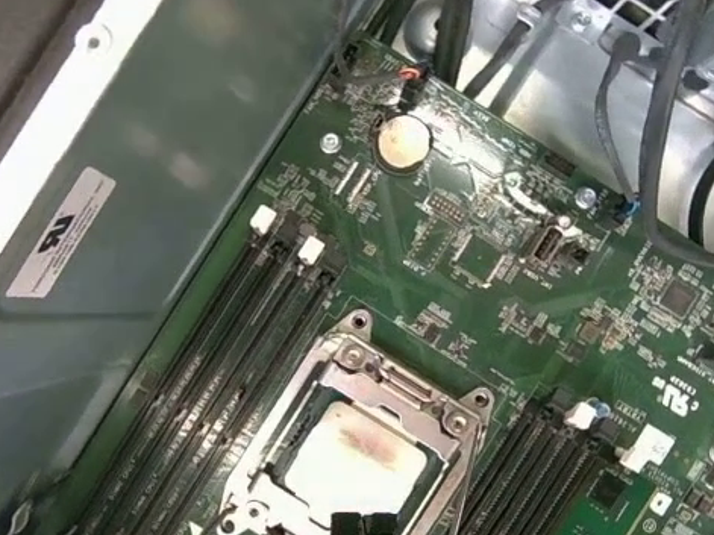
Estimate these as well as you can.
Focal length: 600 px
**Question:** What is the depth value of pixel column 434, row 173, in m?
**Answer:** Around 0.237 m.

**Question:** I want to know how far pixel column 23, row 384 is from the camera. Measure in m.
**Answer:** 0.144 m or so.

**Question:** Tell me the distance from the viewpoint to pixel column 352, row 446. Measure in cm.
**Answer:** I'd say 21.9 cm.

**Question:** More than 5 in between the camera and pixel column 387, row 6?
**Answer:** yep

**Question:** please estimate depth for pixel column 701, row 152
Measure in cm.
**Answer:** Depth: 25.4 cm.

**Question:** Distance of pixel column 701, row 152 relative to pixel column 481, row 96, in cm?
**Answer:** Around 9.2 cm.

